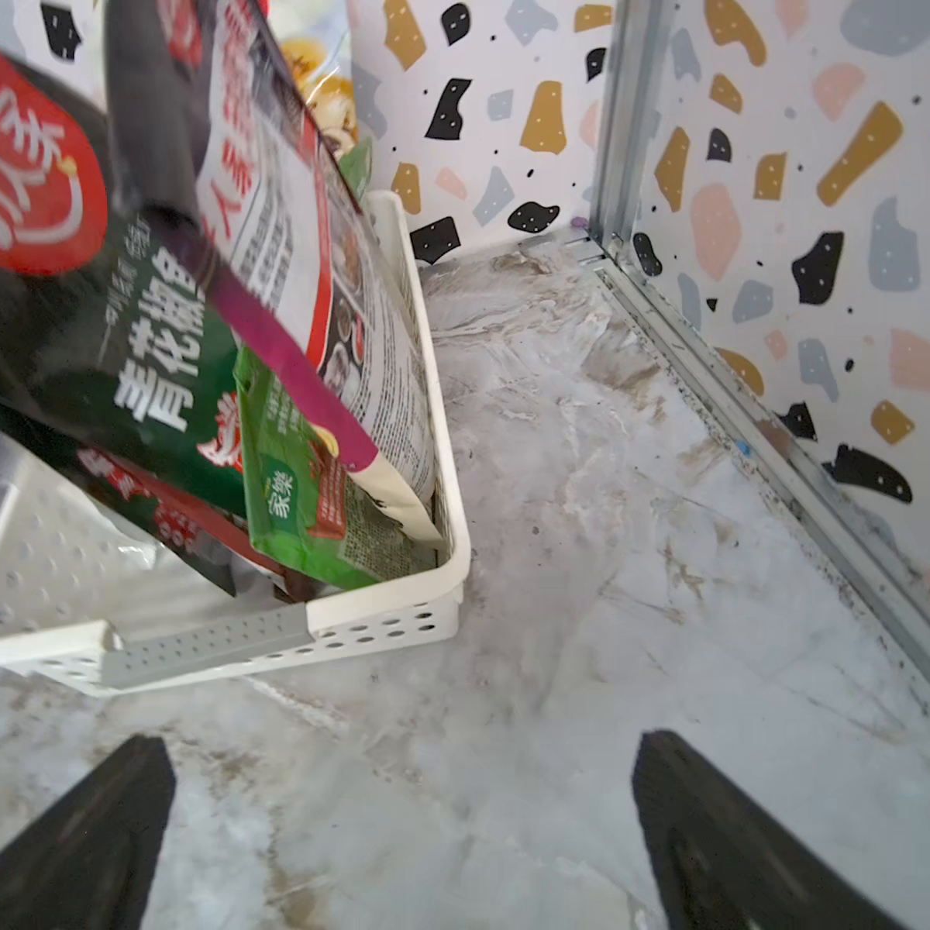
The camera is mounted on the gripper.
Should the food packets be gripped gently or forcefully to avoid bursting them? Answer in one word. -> Gently
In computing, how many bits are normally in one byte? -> Eight bits
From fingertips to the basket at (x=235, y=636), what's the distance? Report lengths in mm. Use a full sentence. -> The Euclidean distance from the gripper fingertips to the basket at (x=235, y=636) is 117 mm.
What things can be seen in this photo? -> There are several food packets in a plastic basket on a marble-patterned surface, with speckled wall panels, metal edging and two dark gripper fingers.
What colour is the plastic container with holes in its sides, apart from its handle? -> White or cream
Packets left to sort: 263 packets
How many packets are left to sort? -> There are 263 packets left to sort.
